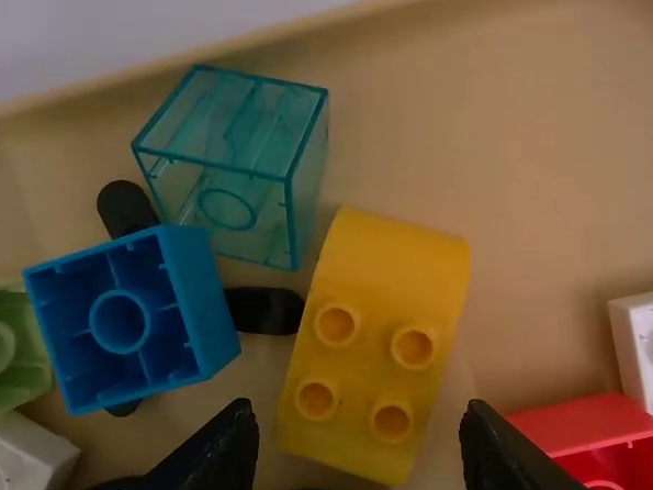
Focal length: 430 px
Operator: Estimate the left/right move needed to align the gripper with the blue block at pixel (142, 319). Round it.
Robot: About 5 cm to the left, I think.
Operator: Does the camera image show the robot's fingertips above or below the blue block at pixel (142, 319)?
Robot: The robot's fingertips appear below the blue block at pixel (142, 319) in the camera image.
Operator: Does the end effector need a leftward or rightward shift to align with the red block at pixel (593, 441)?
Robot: right
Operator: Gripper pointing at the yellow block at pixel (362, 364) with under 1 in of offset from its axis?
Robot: Yes
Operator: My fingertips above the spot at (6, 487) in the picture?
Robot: Yes.
